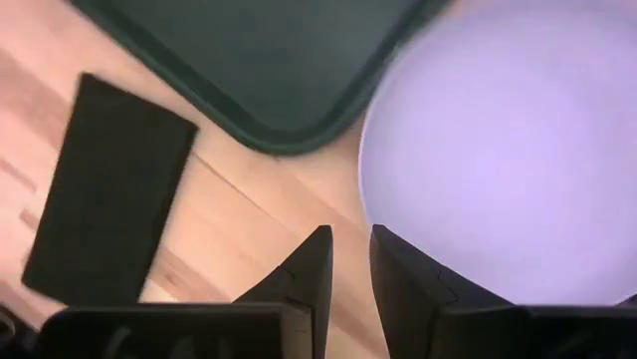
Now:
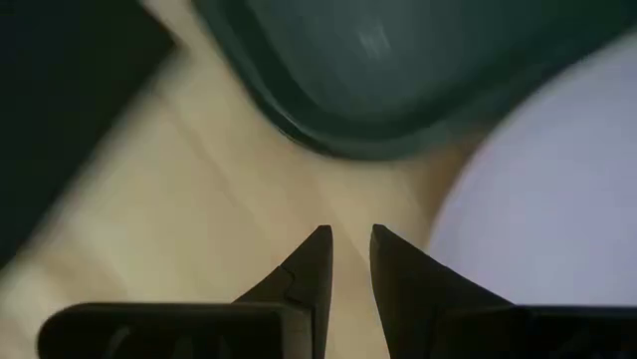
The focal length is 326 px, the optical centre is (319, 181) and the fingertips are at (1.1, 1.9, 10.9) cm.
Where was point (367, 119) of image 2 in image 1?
[307, 125]
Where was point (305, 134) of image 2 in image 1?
[271, 147]
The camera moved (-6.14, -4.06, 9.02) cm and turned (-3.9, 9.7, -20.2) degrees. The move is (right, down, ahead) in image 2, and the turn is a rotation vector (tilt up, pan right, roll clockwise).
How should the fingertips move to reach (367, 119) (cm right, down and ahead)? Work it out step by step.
Same point in image 1: (307, 125)
Lens distortion: small
With the camera's turn undone = (307, 125) rotated by (3.9, -9.7, 20.2) degrees = (276, 91)
Disparity in x = 276 − 367 = -91 px
Pixels from centre = 276 − 319 = -43 px
Depth = (focal length × move right − pixels from centre × move ahead) ÷ disparity = (326 × (-6.14) − (-43) × 9.02) ÷ (-91) = (-2001.64 − (-387.86)) ÷ (-91) = -1613.78 ÷ (-91) = 17.7 cm
Right of the camera = (x − centre x) × depth ÷ focal length = (367 − 319) × 17.7 ÷ 326 = 2.6 cm
Down from the camera = (y − centre y) × depth ÷ focal length = (119 − 181) × 17.7 ÷ 326 = -3.4 cm
From the fingertips = (right, down, depth) − fingertips = (2.6, -3.4, 17.7) − (1.1, 1.9, 10.9) = (1.5, -5.3, 6.8) cm
Is that point where the fingertips would close? no
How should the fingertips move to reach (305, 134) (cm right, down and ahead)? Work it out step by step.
Same point in image 1: (271, 147)
Lens distortion: small
With the camera's turn undone = (271, 147) rotated by (3.9, -9.7, 20.2) degrees = (233, 98)
Disparity in x = 233 − 305 = -72 px
Pixels from centre = 233 − 319 = -86 px
Depth = (focal length × move right − pixels from centre × move ahead) ÷ disparity = (326 × (-6.14) − (-86) × 9.02) ÷ (-72) = (-2001.64 − (-775.72)) ÷ (-72) = -1225.92 ÷ (-72) = 17.0 cm
Right of the camera = (x − centre x) × depth ÷ focal length = (305 − 319) × 17.0 ÷ 326 = -0.7 cm
Down from the camera = (y − centre y) × depth ÷ focal length = (134 − 181) × 17.0 ÷ 326 = -2.5 cm
From the fingertips = (right, down, depth) − fingertips = (-0.7, -2.5, 17.0) − (1.1, 1.9, 10.9) = (-1.8, -4.4, 6.1) cm
Is that point where the fingertips would close? no
